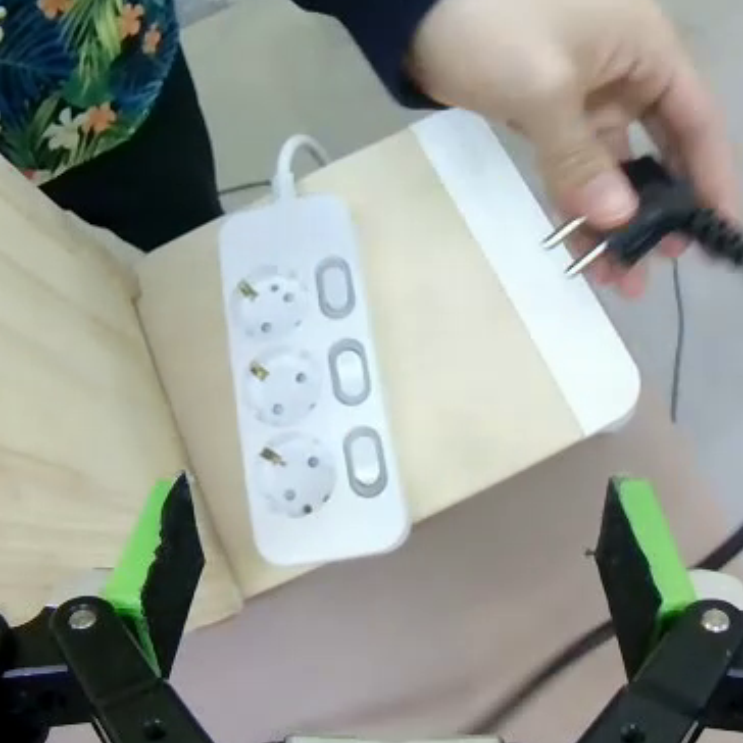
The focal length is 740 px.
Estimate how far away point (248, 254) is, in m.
0.400
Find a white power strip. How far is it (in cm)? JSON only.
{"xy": [323, 482], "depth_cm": 35.5}
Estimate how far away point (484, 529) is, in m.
0.389
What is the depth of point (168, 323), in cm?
39.8
